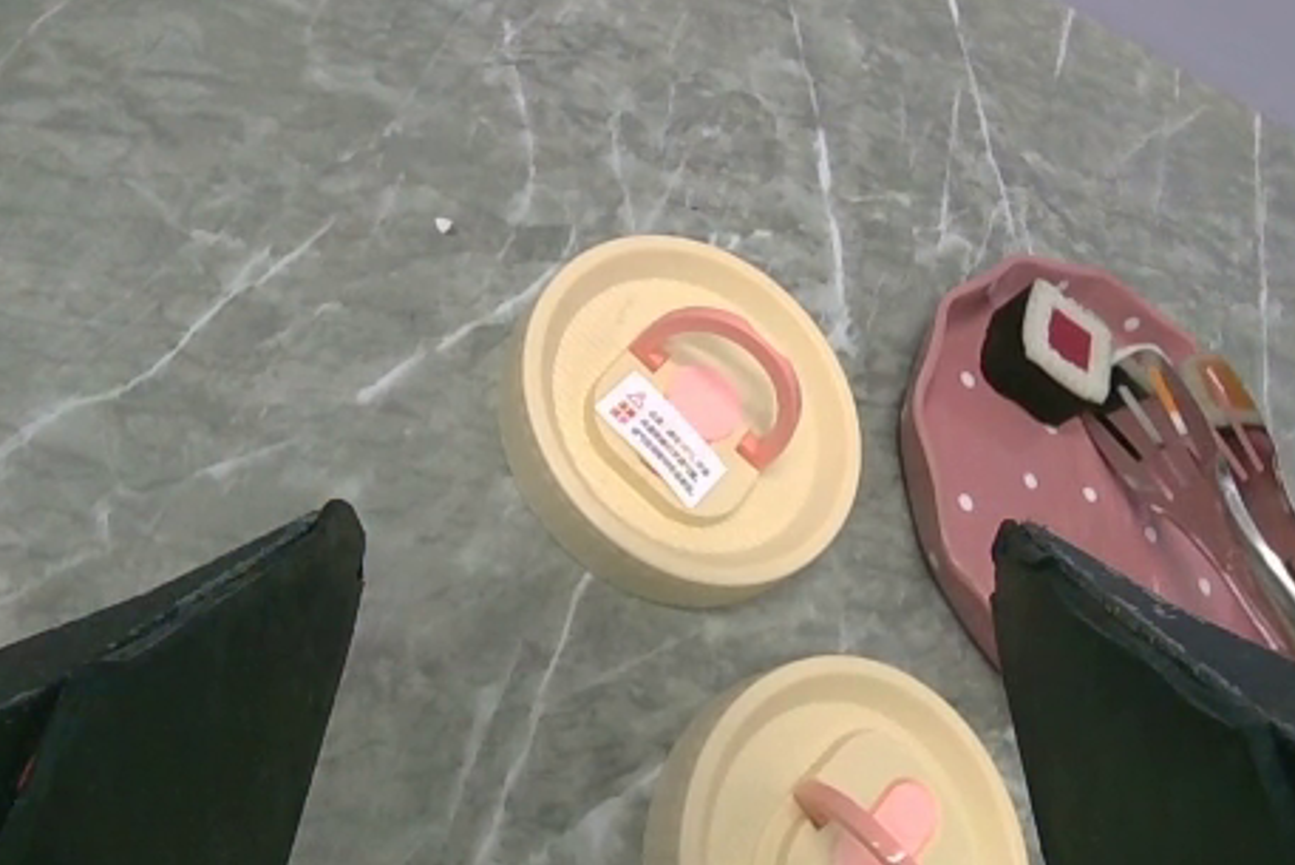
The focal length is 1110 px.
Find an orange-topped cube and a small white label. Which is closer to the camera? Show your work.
Orange-topped cube: at (1217, 398), depth ≈ 46.2 cm
Small white label: at (667, 426), depth ≈ 32.3 cm
Depths: 32.3 < 46.2
Closer to the camera: small white label
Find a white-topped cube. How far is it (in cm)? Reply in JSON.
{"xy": [1058, 353], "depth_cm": 40.6}
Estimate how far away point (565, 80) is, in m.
0.387
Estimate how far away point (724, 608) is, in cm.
33.0
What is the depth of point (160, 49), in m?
0.314
